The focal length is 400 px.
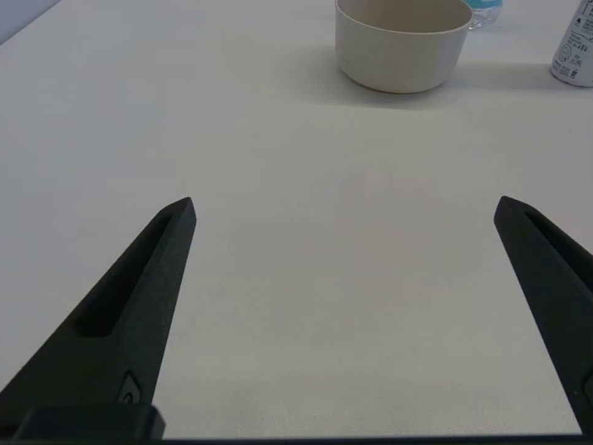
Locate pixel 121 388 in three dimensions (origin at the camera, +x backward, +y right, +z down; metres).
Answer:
(-0.073, -0.032, 0.030)

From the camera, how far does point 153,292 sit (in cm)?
9.0

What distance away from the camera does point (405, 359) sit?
191mm

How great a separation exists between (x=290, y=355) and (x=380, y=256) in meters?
0.077

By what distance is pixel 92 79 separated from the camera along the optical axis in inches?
14.34

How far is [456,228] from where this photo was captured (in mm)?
240

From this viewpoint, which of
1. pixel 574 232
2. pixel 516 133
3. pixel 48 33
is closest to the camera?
pixel 574 232

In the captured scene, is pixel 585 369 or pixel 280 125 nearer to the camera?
pixel 585 369

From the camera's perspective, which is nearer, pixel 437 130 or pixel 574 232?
pixel 574 232

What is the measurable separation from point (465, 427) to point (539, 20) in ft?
1.484

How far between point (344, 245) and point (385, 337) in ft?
0.196

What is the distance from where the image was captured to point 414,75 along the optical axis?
1.030 ft

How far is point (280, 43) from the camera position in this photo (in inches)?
15.64

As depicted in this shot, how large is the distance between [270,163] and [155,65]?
181 mm

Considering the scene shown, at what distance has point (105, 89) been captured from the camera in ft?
1.158

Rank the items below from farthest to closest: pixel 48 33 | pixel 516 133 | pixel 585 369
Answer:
pixel 48 33 → pixel 516 133 → pixel 585 369

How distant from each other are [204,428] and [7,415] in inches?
5.07

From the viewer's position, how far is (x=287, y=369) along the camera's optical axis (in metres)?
0.190

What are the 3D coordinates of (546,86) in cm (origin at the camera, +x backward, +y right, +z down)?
(-34.0, 22.1, -12.0)

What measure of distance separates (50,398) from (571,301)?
0.099m

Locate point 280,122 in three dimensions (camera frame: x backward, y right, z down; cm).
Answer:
(-31.4, -1.3, -7.8)

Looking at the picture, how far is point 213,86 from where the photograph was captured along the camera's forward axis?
35.0 cm

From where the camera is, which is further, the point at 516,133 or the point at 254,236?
the point at 516,133
